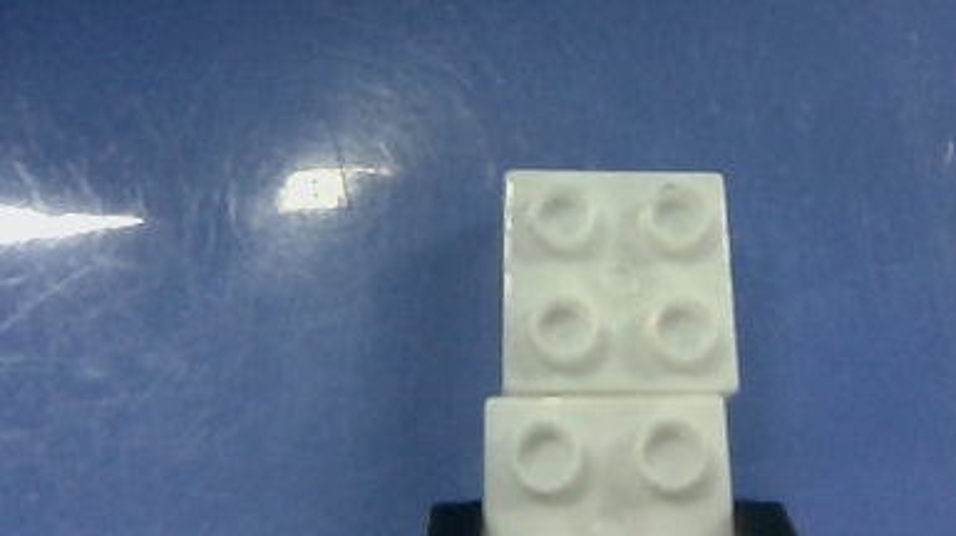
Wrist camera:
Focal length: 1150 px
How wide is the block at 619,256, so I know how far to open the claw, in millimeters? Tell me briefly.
To fit around the block at 619,256, the fingers should spread 31 millimeters.

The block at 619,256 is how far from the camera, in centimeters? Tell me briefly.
The block at 619,256 has a depth from the camera of 15.9 centimeters.

